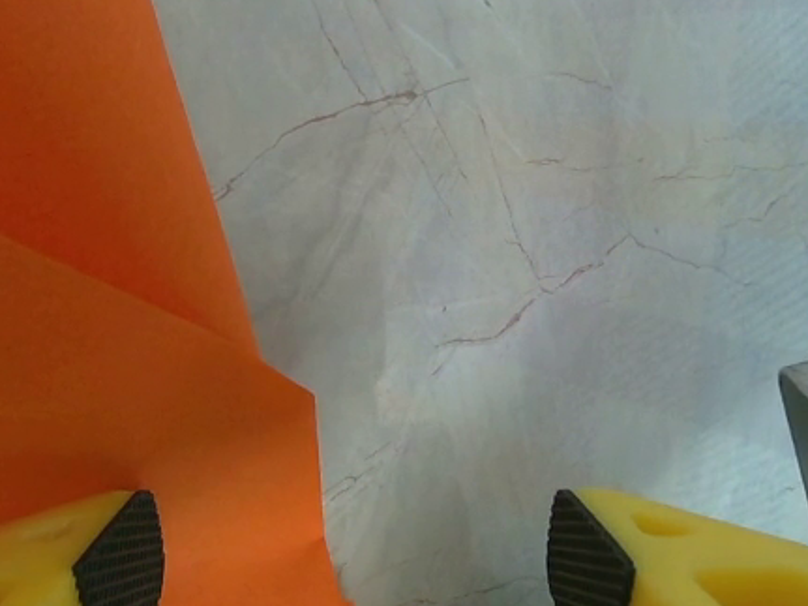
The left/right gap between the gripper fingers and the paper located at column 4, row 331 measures 1.5 inches to the left.
